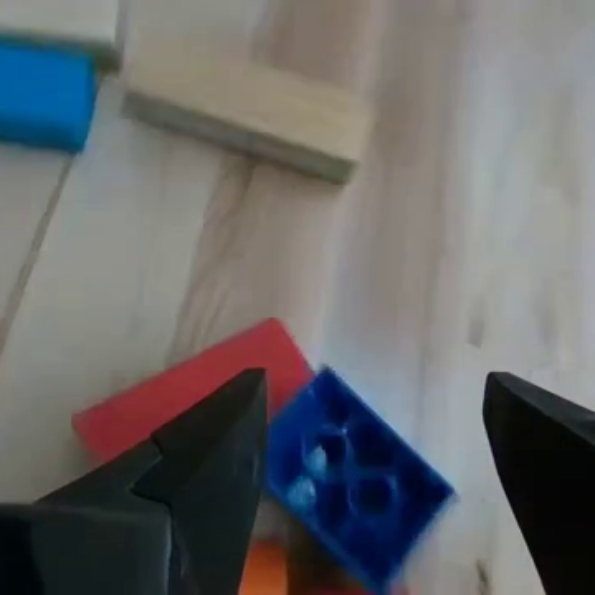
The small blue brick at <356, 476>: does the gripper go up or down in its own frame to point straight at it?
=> down
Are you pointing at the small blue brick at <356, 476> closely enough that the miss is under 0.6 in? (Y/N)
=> N
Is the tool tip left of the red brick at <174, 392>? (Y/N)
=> N
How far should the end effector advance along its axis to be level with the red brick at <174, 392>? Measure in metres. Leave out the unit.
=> 0.023
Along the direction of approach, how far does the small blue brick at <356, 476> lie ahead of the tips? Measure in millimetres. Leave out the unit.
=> 14
